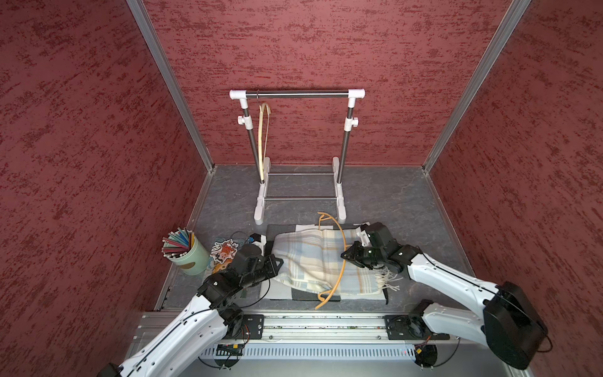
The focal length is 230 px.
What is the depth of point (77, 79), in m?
0.547
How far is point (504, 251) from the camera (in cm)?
78.1
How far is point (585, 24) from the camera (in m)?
0.559
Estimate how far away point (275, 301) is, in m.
0.805
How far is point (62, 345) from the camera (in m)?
0.521
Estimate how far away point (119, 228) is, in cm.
67.2
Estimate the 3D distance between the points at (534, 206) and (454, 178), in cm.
38.5
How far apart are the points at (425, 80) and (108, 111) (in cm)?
108.3
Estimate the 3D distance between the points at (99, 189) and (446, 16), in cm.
116.6
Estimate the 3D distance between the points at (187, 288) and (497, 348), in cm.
90.2
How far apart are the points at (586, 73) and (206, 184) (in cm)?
140.7
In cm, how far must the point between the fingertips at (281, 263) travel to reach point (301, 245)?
11.3
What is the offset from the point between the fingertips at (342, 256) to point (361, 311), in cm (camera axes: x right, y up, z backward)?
6.0, -18.0, 3.8
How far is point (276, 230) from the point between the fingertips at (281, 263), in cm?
20.9
